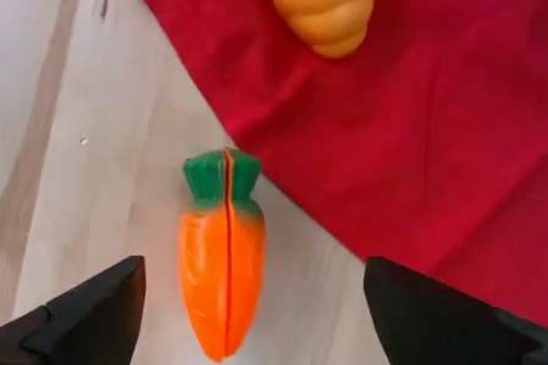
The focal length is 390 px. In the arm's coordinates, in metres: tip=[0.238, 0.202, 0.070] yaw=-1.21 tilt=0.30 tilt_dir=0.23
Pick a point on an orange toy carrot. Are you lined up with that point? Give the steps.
Orange toy carrot: pixel (221, 227)
Going straight down, the gripper lands at: (248, 250)
Error right in the image ≈ -0.012 m
Error up in the image ≈ 0.009 m
Image right, in the arm's axes = (cos(yaw), sin(yaw)) = (cos(-1.21), sin(-1.21)) = (0.353, -0.936)
Image up, in the arm's axes = (-sin(yaw), cos(yaw)) = (0.936, 0.353)
Move = error right × image right + error up × image up = -0.012 × (0.353, -0.936) + 0.009 × (0.936, 0.353) = (0.004, 0.014) m
Goal = tip + move = (0.238, 0.202) + (0.004, 0.014) = (0.242, 0.216) m
Distance to move = √(0.004² + 0.014²) = 0.015 m
Lined up (within 0.02 m)? 0.015 < 0.02, so yes
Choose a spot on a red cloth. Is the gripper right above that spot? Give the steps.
Red cloth: pixel (434, 140)
Going straight down, the gripper lands at: (248, 250)
Error right in the image ≈ 0.094 m
Error up in the image ≈ 0.048 m
Image right, in the arm's axes = (cos(yaw), sin(yaw)) = (cos(-1.21), sin(-1.21)) = (0.353, -0.936)
Image up, in the arm's axes = (-sin(yaw), cos(yaw)) = (0.936, 0.353)
Move = error right × image right + error up × image up = 0.094 × (0.353, -0.936) + 0.048 × (0.936, 0.353) = (0.078, -0.071) m
Goal = tip + move = (0.238, 0.202) + (0.078, -0.071) = (0.316, 0.131) m
Distance to move = √(0.078² + (-0.071)²) = 0.105 m
Lined up (within 0.02 m)? 0.105 ≥ 0.02, so no
